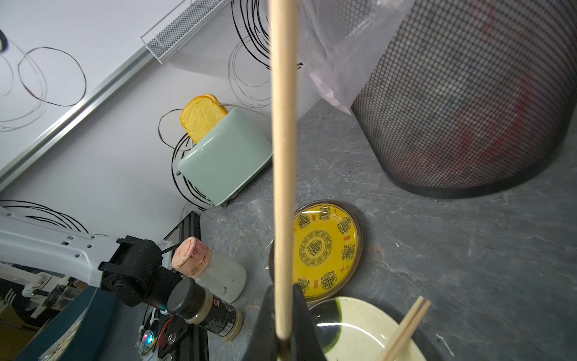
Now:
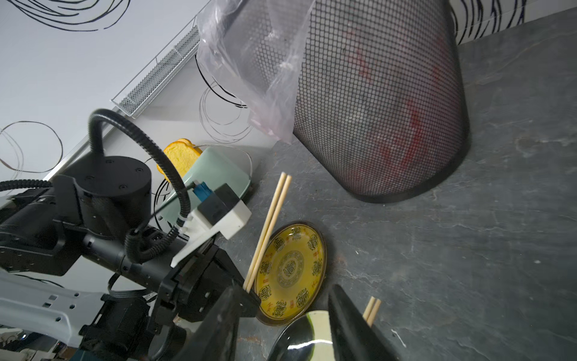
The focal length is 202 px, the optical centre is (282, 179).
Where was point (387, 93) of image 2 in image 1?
[505, 62]
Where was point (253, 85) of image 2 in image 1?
[331, 28]
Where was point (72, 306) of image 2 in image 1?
[89, 245]
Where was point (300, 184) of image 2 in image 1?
[331, 163]
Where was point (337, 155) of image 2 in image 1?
[403, 133]
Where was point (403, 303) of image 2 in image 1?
[453, 309]
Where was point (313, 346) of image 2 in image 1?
[339, 328]
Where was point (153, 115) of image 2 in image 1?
[180, 63]
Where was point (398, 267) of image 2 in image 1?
[449, 270]
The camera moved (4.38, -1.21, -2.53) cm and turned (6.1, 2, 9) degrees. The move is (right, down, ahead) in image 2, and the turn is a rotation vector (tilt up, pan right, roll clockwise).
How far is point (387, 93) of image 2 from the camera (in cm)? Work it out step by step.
In image 1: (505, 62)
Lens distortion: small, but non-square pixels can throw off triangulation
Depth ≈ 17.8 cm
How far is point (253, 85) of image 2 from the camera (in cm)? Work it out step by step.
In image 1: (331, 28)
Lens distortion: small, but non-square pixels can throw off triangulation
Depth ≈ 19.3 cm
